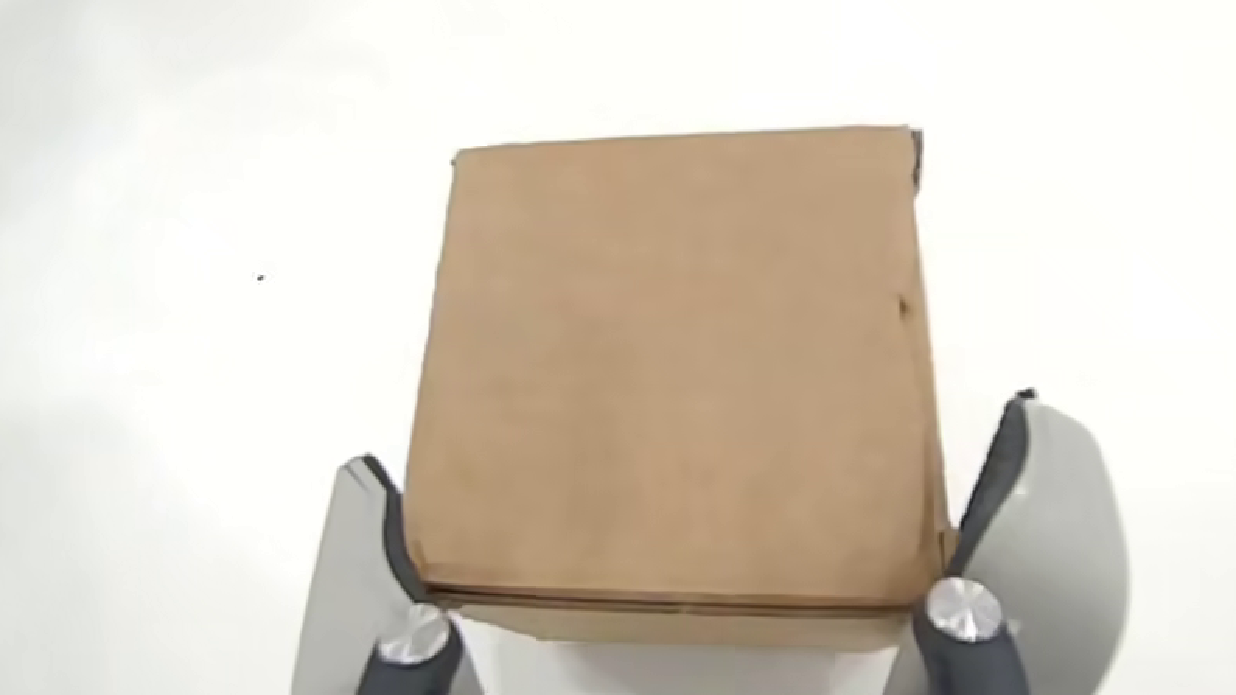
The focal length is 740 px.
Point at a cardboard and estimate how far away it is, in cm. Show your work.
Position in the image: (677, 392)
Endpoints: (417, 408), (931, 382)
Apparent span = √((931 - 417)² + (408 - 382)²) = 515 px
Physical span ≈ 7.8 cm
Depth = focal length · physical span / apparent span = 740 · 7.8 / 515 = 11.2 cm
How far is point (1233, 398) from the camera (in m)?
0.192
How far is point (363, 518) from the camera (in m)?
0.105
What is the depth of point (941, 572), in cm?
9.9
